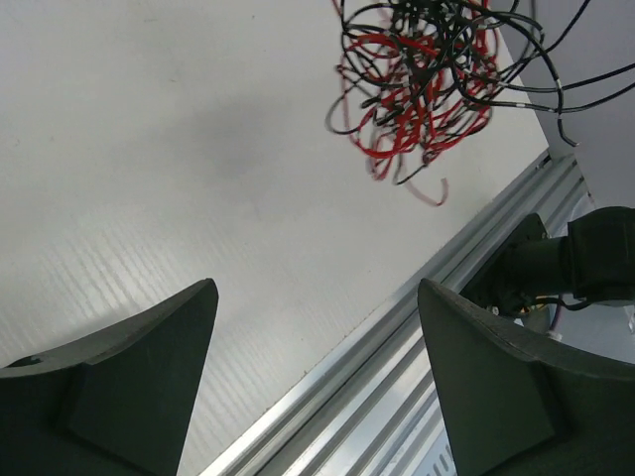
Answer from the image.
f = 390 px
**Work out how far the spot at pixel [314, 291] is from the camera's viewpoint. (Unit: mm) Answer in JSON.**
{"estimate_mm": 297}

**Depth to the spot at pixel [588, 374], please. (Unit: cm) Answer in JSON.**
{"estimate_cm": 6.2}

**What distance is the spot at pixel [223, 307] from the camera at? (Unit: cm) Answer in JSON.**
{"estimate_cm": 25.4}

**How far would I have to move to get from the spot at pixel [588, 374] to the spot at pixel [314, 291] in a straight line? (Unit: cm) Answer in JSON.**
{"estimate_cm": 24.1}

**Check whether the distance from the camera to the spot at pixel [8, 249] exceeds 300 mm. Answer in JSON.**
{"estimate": false}

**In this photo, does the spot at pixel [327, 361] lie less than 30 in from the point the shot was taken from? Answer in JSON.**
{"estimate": true}

